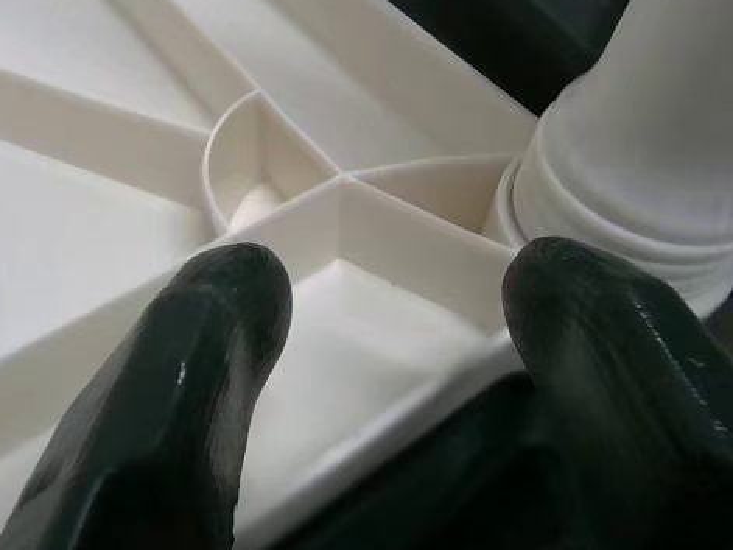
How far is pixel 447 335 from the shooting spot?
0.15m

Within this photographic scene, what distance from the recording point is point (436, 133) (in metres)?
0.19

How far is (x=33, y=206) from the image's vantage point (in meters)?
0.16

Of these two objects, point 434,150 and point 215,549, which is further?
point 434,150

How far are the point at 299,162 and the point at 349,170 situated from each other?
15mm

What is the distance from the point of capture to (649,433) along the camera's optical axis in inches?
2.46

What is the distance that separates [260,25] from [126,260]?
10.0 cm

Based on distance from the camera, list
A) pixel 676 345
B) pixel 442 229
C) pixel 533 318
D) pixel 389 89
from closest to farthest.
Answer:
pixel 676 345, pixel 533 318, pixel 442 229, pixel 389 89

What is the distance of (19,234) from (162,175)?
37 millimetres

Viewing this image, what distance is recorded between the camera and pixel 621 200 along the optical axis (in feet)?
0.41

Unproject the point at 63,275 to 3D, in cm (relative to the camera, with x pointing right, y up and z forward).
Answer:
(-7.1, 0.0, 14.6)

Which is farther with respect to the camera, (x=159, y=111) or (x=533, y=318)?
(x=159, y=111)

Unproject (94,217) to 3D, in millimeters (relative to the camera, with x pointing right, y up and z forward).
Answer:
(-69, 15, 157)

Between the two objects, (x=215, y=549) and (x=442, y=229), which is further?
(x=442, y=229)

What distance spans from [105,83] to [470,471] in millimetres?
144

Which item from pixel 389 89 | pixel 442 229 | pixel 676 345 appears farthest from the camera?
pixel 389 89

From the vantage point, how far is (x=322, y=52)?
207 mm

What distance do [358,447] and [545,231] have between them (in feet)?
0.21

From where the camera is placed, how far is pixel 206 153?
0.15m

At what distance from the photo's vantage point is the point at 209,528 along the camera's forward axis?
0.06m

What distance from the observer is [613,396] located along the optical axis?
2.66 inches

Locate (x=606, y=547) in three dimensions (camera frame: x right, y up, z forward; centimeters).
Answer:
(2.6, -2.9, 7.1)

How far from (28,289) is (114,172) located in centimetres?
3.9
